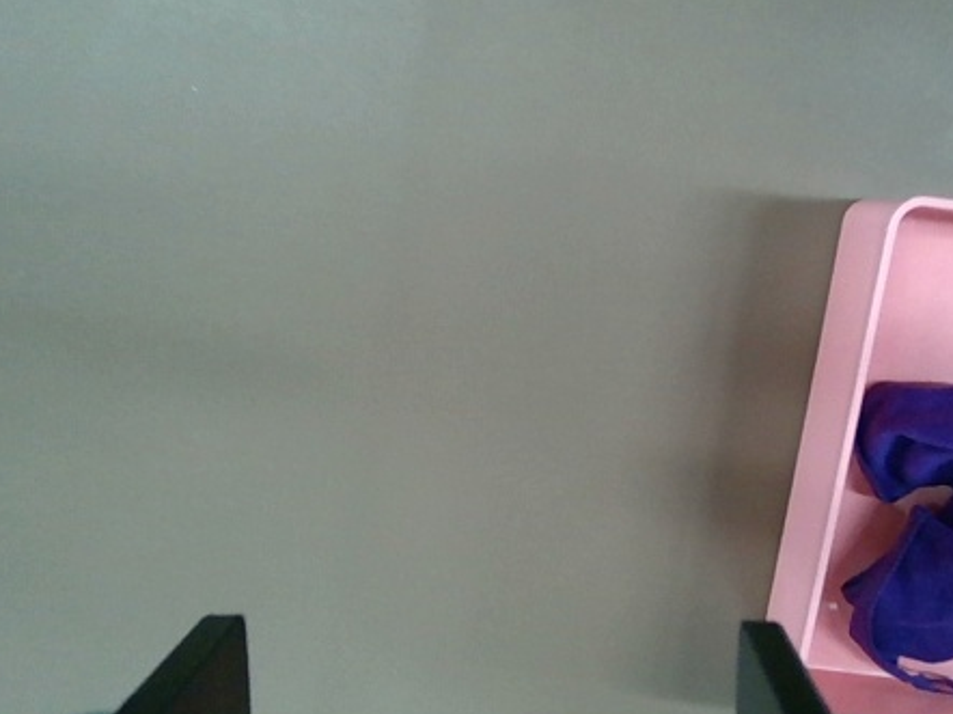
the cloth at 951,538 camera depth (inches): 18.4
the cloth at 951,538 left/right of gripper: right
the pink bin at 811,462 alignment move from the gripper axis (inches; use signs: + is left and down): -6.3, 1.9
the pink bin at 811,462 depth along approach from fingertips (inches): 12.1
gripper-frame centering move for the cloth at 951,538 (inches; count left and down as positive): -9.3, 3.5
